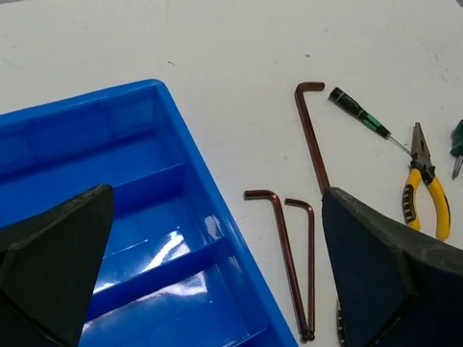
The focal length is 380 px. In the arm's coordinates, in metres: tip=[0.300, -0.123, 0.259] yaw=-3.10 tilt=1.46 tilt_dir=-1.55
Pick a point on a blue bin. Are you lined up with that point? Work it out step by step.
Blue bin: at (183, 307)
Going straight down, the gripper lands at: (172, 310)
Error right in the image: about 0.010 m
Error up in the image: about 0.003 m
Image right, in the arm's axes = (cos(yaw), sin(yaw)) = (cos(-3.10), sin(-3.10)) = (-0.999, -0.042)
Image up, in the arm's axes = (-sin(yaw), cos(yaw)) = (0.042, -0.999)
Move = error right * image right + error up * image up = 0.010 * (-0.999, -0.042) + 0.003 * (0.042, -0.999) = (-0.010, -0.003) m
Goal = tip + move = (0.300, -0.123) + (-0.010, -0.003) = (0.290, -0.126) m
Length of the move = sqrt((-0.010)^2 + (-0.003)^2) = 0.010 m
Lined up (within 0.02 m)? 0.010 < 0.02, so yes
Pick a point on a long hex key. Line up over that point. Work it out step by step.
Long hex key: at (250, 194)
Going straight down, the gripper lands at: (172, 310)
Error right in the image: about 0.076 m
Error up in the image: about 0.125 m
Image right, in the arm's axes = (cos(yaw), sin(yaw)) = (cos(-3.10), sin(-3.10)) = (-0.999, -0.042)
Image up, in the arm's axes = (-sin(yaw), cos(yaw)) = (0.042, -0.999)
Move = error right * image right + error up * image up = 0.076 * (-0.999, -0.042) + 0.125 * (0.042, -0.999) = (-0.071, -0.128) m
Goal = tip + move = (0.300, -0.123) + (-0.071, -0.128) = (0.229, -0.251) m
Length of the move = sqrt((-0.071)^2 + (-0.128)^2) = 0.146 m
Lined up before the move (within 0.02 m)? 0.146 >= 0.02, so no
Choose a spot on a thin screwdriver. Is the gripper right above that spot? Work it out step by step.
Thin screwdriver: at (337, 96)
Going straight down, the gripper lands at: (172, 310)
Error right in the image: about 0.200 m
Error up in the image: about 0.279 m
Image right, in the arm's axes = (cos(yaw), sin(yaw)) = (cos(-3.10), sin(-3.10)) = (-0.999, -0.042)
Image up, in the arm's axes = (-sin(yaw), cos(yaw)) = (0.042, -0.999)
Move = error right * image right + error up * image up = 0.200 * (-0.999, -0.042) + 0.279 * (0.042, -0.999) = (-0.188, -0.287) m
Goal = tip + move = (0.300, -0.123) + (-0.188, -0.287) = (0.112, -0.410) m
Length of the move = sqrt((-0.188)^2 + (-0.287)^2) = 0.343 m
Lined up (within 0.02 m)? 0.343 >= 0.02, so no
